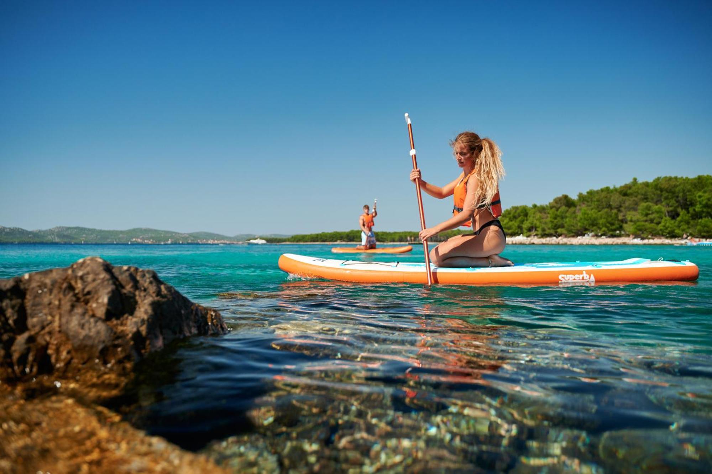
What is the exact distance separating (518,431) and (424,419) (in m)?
0.43

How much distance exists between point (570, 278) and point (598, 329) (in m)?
4.14

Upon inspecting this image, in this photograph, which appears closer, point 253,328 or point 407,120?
point 253,328

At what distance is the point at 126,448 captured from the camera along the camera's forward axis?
1.69m

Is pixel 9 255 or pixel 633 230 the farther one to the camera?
pixel 633 230

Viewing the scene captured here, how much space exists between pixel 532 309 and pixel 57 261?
22465 millimetres

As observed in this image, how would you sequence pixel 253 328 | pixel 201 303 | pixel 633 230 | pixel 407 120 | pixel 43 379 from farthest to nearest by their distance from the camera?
pixel 633 230
pixel 407 120
pixel 201 303
pixel 253 328
pixel 43 379

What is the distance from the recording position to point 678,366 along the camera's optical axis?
2.84m

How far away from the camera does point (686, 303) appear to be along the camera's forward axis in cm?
571

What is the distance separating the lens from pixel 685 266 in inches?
318

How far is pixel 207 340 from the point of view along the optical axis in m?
3.47

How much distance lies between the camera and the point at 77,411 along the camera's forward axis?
205cm

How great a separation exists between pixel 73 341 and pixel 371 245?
75.0 feet

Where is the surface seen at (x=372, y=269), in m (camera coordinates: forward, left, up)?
(8.72, -0.35, -0.69)

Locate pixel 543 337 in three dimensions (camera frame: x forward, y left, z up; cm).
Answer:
(371, -170, -91)

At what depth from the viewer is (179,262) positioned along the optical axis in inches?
758

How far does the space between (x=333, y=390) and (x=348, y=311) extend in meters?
2.83

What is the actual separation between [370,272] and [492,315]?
4059mm

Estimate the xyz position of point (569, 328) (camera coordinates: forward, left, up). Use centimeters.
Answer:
(409, -213, -92)

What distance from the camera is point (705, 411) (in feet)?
6.86

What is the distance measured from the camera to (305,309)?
17.3ft

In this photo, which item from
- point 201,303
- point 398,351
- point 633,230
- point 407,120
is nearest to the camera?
point 398,351
